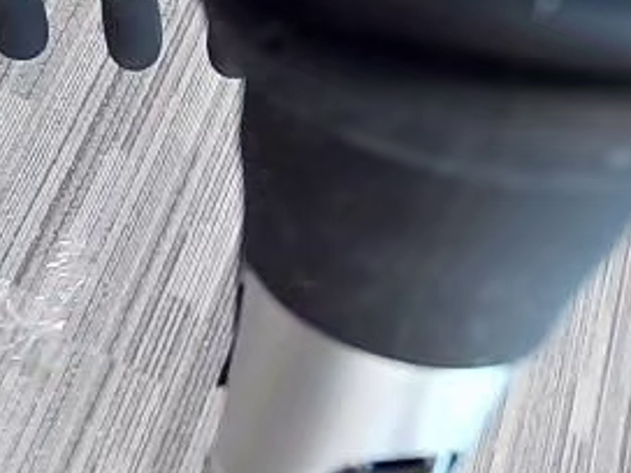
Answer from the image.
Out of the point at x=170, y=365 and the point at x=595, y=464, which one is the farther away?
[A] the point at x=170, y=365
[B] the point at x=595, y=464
B
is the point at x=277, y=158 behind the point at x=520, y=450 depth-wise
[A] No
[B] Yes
A
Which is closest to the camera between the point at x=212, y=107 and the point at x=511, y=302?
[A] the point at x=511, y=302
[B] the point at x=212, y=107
A
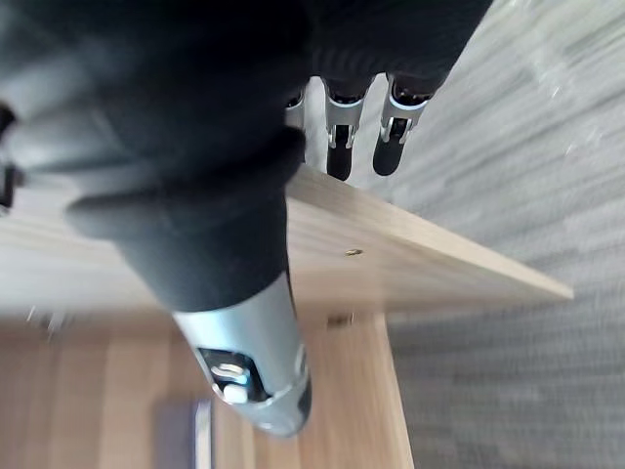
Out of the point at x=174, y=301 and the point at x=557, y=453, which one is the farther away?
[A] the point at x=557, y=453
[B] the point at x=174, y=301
A
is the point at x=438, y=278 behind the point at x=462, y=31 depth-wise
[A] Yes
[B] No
A
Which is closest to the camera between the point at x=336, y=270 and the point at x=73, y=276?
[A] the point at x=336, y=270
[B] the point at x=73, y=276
B
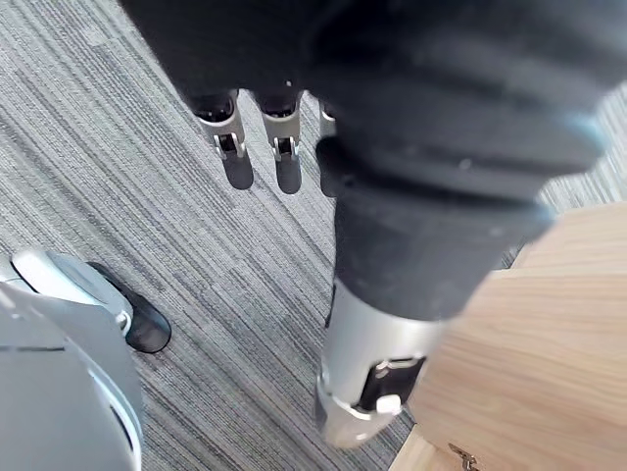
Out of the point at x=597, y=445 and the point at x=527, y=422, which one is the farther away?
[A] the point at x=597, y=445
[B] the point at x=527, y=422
B
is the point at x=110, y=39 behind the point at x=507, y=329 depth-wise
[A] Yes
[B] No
A
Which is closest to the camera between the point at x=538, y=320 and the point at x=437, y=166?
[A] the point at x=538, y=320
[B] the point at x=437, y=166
B
